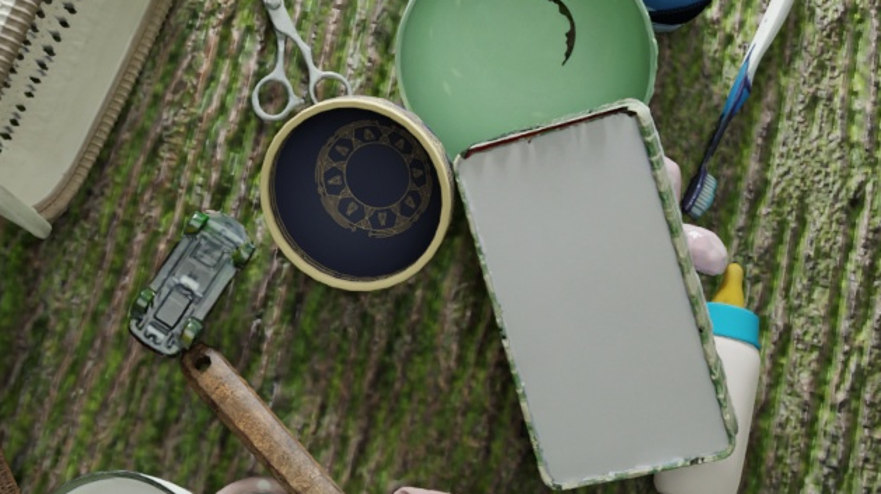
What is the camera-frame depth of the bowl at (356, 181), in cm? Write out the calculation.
Edges: (356, 96), (356, 291)
True size across the view ~ 11.5 cm
Size in pixels = 291 - 96 = 195 px
Focal length ~ 1290 px
Distance from the camera = focal length * true size / size in pixels = 1290 * 11.5 / 195 = 76.1 cm
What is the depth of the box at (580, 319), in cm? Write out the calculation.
Edges: (550, 124), (647, 474)
True size across the view ~ 20.6 cm
Size in pixels = sqrt((647 - 550)**2 + (474 - 124)**2) = 363 px
Distance from the camera = focal length * true size / size in pixels = 1290 * 20.6 / 363 = 73.2 cm
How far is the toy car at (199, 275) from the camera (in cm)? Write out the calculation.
Edges: (232, 218), (146, 346)
True size across the view ~ 9.1 cm
Size in pixels = sqrt((232 - 146)**2 + (346 - 218)**2) = 154 px
Distance from the camera = focal length * true size / size in pixels = 1290 * 9.1 / 154 = 76.2 cm
